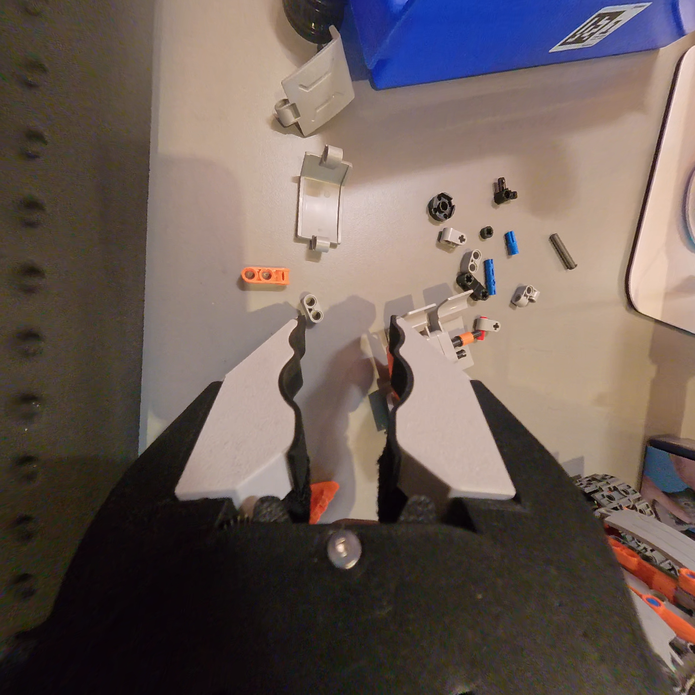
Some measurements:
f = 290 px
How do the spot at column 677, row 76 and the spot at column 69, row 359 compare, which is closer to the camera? The spot at column 69, row 359.
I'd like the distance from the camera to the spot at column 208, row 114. About 13.7 centimeters.
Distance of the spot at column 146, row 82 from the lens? About 12.2 centimeters.
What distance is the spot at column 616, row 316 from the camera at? About 24.7 centimeters.
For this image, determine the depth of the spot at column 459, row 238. About 18.5 centimeters.
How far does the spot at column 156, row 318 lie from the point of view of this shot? About 13.8 centimeters.
